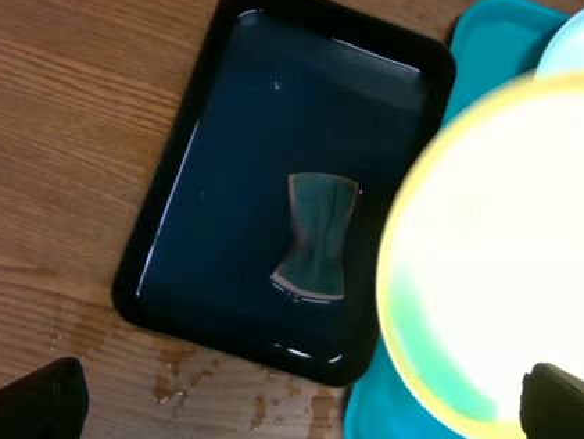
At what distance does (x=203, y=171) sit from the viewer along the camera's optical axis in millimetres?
355

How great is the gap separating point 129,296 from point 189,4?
238mm

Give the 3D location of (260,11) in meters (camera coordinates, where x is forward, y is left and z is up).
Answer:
(0.369, 0.026, 0.169)

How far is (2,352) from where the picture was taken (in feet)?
1.097

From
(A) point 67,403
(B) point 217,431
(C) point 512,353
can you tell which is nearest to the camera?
(A) point 67,403

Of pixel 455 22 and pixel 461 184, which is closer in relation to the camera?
pixel 461 184

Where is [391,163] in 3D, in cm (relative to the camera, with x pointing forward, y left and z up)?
(36.7, -8.2, 4.6)

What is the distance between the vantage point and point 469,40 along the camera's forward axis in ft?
1.269

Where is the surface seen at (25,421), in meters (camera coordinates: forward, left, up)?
(0.076, 0.045, -0.034)

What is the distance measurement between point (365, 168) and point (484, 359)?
194mm

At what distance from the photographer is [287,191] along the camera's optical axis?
1.176ft

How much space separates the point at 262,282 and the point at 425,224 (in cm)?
18.5

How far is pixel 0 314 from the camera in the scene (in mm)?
337

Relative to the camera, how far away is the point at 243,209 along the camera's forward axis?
354 millimetres

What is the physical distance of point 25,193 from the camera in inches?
13.64

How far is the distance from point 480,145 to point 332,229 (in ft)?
0.527

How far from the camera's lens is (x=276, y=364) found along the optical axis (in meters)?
0.339

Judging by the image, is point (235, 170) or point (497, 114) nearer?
point (497, 114)

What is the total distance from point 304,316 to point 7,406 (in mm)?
286

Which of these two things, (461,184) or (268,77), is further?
(268,77)

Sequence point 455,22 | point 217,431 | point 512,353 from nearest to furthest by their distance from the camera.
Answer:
point 512,353, point 217,431, point 455,22

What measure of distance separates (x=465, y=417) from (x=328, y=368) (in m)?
0.153

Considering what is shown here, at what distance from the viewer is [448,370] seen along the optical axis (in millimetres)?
201
